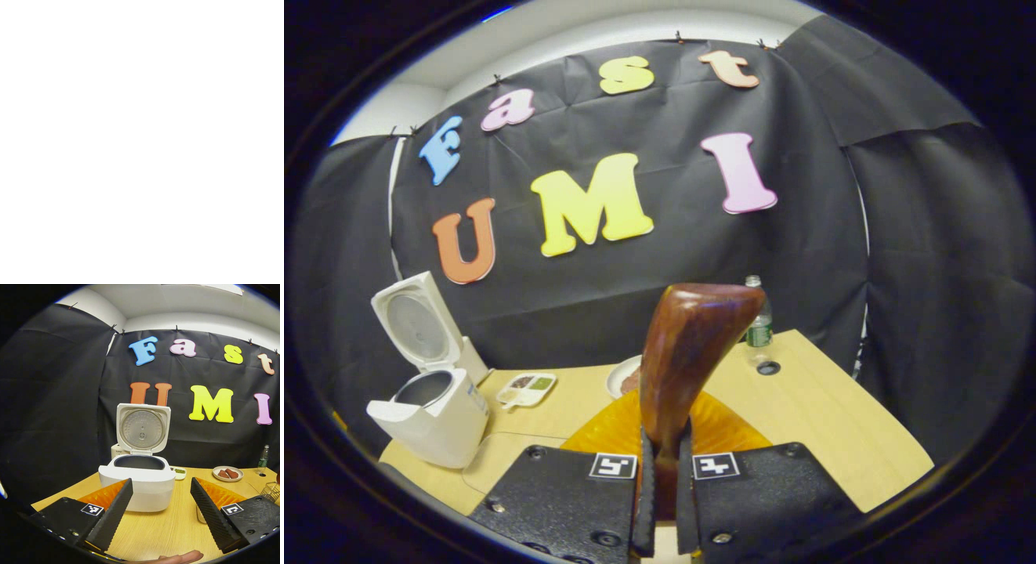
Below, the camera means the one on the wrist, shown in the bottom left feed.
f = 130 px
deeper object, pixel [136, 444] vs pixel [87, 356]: Pixel [87, 356].
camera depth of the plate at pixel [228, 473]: 50.6cm.
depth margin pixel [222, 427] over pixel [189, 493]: 30.3cm.
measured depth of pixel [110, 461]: 93.1cm.
